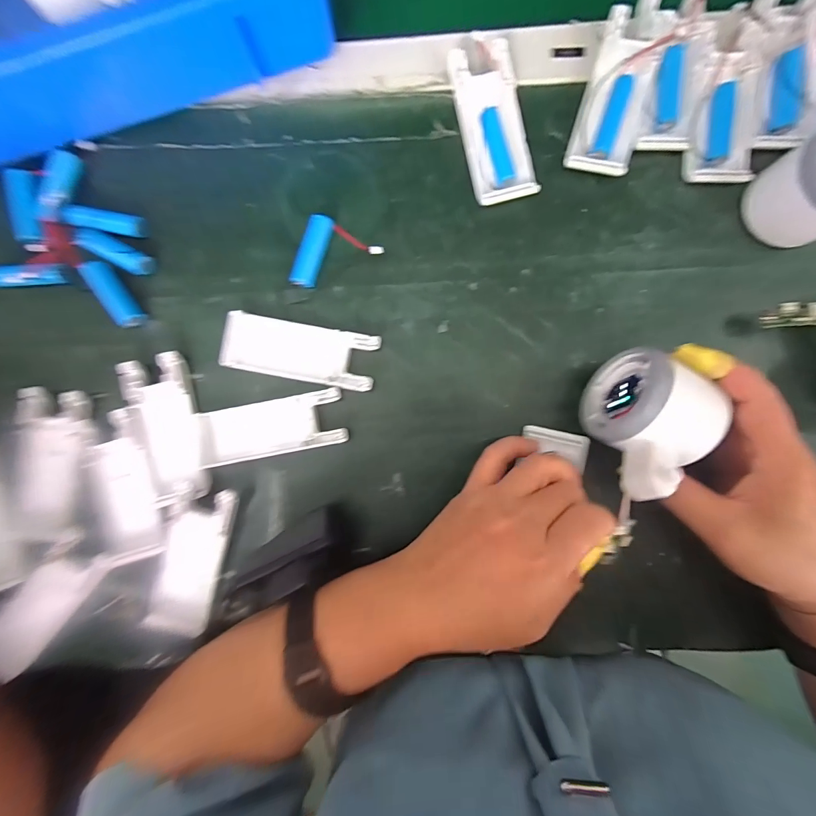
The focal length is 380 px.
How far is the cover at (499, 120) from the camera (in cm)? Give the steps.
Opposite edges: (472, 34), (509, 201)
Real span ≈ 12.0 cm
Span in pixels = √((509 - 472)² + (201 - 34)²) = 171 px
Depth = focal length · real span / span in pixels = 380 · 12.0 / 171 = 26.7 cm
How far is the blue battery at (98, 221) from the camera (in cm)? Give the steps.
Opposite edges: (61, 212), (144, 228)
Real span ≈ 6.1 cm
Span in pixels = √((144 - 61)² + (228 - 212)²) = 85 px
Depth = focal length · real span / span in pixels = 380 · 6.1 / 85 = 27.3 cm
